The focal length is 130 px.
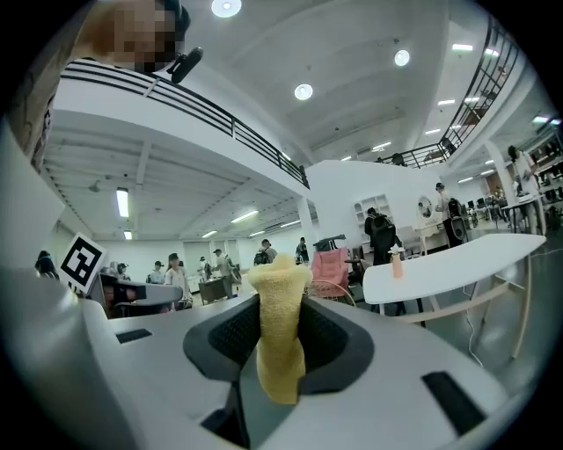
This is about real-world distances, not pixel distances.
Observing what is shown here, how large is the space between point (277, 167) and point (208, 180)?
1.465 metres

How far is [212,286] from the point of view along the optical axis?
3.610 metres

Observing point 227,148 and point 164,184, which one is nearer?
point 227,148

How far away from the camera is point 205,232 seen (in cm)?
501.0

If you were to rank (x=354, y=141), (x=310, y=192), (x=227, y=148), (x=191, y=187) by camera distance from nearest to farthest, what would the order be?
(x=227, y=148), (x=191, y=187), (x=310, y=192), (x=354, y=141)

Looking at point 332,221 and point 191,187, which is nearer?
point 191,187

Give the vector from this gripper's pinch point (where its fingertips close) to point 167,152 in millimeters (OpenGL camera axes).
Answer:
(-1602, 1120, -1249)

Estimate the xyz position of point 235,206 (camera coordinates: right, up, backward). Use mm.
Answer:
(-1434, 650, -3896)

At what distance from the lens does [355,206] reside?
3545 mm

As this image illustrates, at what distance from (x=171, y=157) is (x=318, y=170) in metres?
4.202

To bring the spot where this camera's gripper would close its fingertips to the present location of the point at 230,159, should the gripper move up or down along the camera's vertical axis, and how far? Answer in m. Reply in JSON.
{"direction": "up", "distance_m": 1.017}

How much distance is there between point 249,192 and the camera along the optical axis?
326.3 cm

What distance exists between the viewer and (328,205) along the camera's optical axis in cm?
406.5

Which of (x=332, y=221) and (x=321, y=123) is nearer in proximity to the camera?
(x=332, y=221)

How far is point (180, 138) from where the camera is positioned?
1.076 meters

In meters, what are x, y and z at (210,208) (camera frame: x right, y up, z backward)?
(-2.016, 0.549, -3.445)

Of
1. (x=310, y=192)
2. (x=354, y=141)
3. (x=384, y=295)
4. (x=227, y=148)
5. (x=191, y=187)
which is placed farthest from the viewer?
(x=354, y=141)

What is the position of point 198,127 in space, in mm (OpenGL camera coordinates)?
(-1067, 1293, -1270)

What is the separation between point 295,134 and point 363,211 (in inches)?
176.38

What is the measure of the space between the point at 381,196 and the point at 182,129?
4.459 meters

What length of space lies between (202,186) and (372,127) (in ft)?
26.740

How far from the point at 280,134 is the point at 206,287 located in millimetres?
5711

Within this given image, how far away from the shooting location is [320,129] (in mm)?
5387

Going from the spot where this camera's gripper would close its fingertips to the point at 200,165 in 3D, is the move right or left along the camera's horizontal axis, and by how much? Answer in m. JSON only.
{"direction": "left", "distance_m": 1.356}

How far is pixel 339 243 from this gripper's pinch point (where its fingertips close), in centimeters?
295.5

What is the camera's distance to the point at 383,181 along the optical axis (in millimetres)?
3182

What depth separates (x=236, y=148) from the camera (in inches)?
69.86
